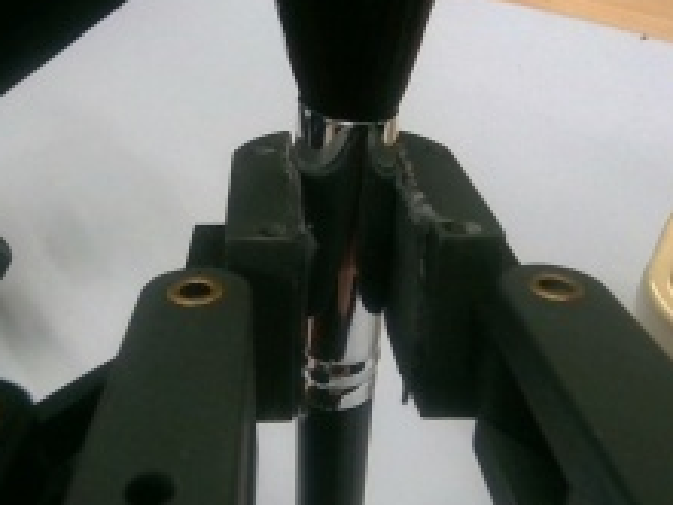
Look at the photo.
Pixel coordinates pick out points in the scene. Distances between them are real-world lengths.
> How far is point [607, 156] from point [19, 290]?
Around 13 inches
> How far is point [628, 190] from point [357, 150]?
Around 10 inches
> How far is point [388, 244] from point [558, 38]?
Around 13 inches
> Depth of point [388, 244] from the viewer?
Around 4 inches
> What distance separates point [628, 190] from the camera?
Around 12 inches
